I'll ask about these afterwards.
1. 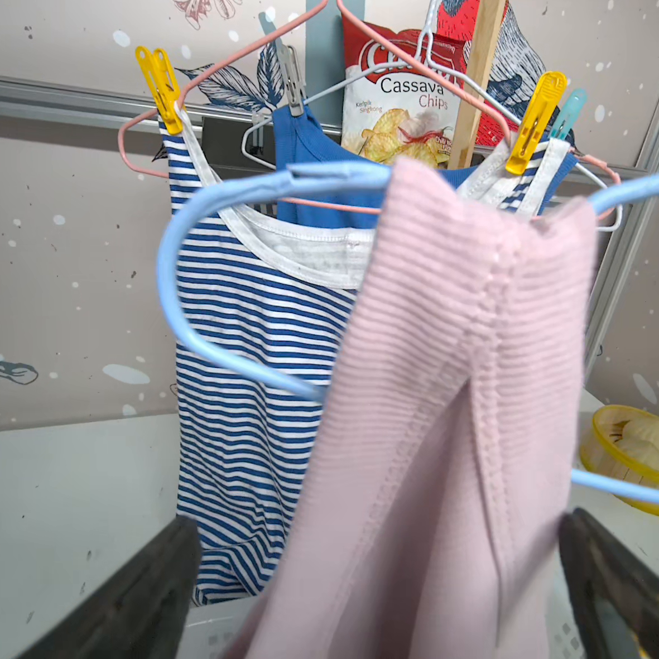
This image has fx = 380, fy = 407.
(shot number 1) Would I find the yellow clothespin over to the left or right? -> right
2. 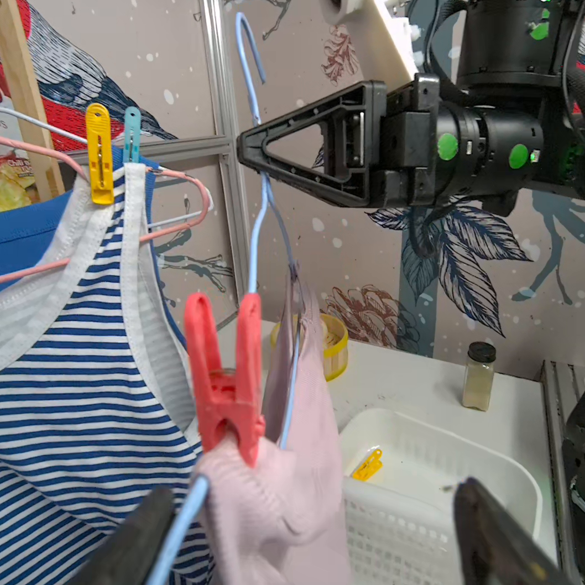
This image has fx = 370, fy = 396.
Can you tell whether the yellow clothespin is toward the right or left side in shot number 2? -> left
